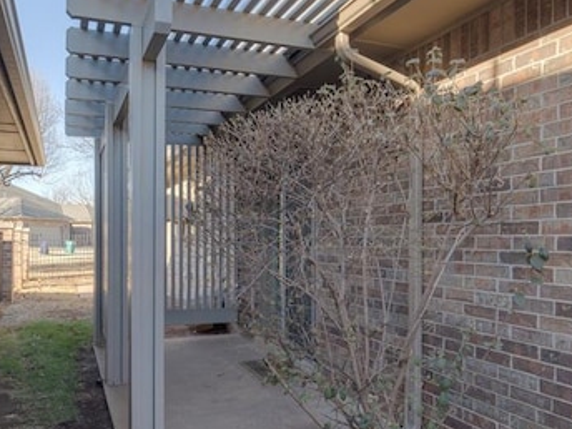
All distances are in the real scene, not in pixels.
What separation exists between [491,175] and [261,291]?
8.67ft

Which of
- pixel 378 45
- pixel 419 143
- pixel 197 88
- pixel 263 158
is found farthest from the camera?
pixel 197 88

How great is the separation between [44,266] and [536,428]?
17798mm

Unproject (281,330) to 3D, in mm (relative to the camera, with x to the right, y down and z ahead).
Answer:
(-36, 850, 3862)

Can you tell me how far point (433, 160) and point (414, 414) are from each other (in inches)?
78.1

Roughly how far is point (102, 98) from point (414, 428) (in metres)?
4.33

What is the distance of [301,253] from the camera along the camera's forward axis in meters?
3.01

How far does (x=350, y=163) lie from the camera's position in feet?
9.59

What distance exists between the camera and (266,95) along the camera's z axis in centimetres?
552

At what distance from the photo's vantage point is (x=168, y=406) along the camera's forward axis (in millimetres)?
4343

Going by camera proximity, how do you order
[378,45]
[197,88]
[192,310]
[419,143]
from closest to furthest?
[419,143]
[378,45]
[197,88]
[192,310]

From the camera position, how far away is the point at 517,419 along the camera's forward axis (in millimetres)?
3045

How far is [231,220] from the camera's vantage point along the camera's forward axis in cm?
427

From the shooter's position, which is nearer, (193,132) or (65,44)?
(65,44)

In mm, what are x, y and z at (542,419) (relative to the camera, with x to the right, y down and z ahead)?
(1373, 1107, 2905)

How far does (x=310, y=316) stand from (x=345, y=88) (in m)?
2.26

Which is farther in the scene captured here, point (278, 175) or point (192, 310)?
point (192, 310)

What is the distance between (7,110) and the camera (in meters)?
5.57

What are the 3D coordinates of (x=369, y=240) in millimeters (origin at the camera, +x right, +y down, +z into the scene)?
(480, 152, 3104)

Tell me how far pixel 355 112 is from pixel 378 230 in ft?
2.66

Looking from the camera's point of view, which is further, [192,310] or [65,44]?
[192,310]

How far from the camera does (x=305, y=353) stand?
11.2 ft

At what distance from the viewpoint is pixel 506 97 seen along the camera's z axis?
329 centimetres
